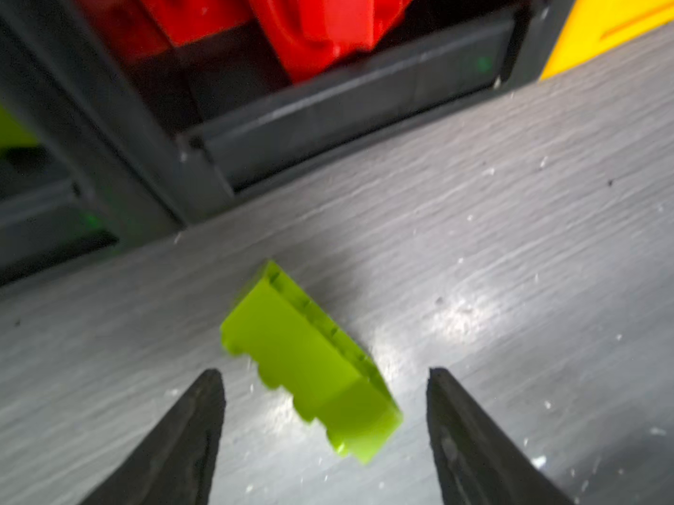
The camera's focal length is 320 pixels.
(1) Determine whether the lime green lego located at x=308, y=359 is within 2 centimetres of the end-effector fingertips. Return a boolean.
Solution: True
